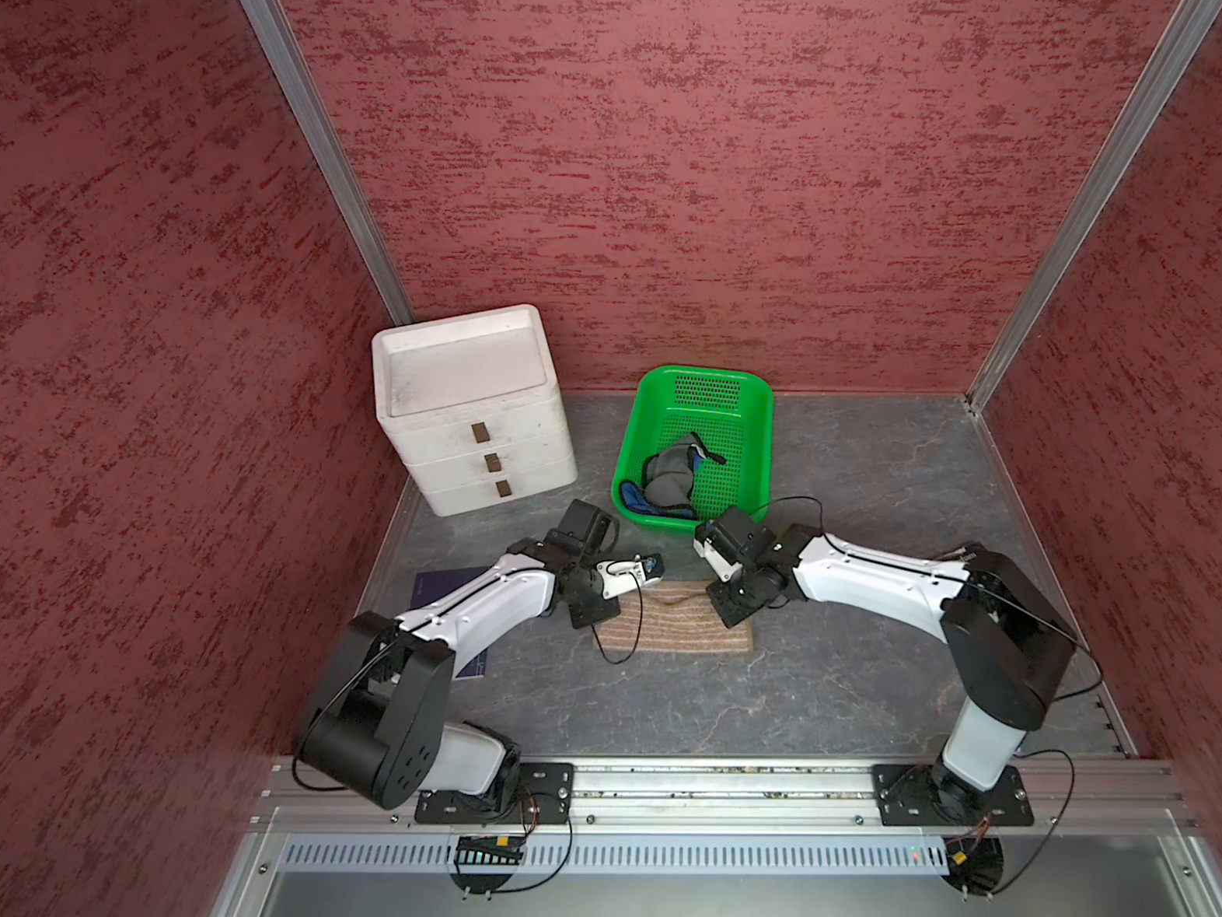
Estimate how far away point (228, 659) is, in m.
0.70
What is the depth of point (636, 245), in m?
0.99
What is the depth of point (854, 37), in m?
0.75
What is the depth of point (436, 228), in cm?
96.9
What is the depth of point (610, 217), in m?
0.95
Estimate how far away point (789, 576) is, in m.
0.64
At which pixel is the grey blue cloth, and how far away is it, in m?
(668, 476), 1.007 m
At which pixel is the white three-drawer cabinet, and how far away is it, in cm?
(473, 402), 88.0 cm
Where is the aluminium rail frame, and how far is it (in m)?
(1107, 838), 0.770 m
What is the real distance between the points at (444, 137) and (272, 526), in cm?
61.6
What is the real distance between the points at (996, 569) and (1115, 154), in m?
0.75
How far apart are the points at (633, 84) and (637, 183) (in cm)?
14.5
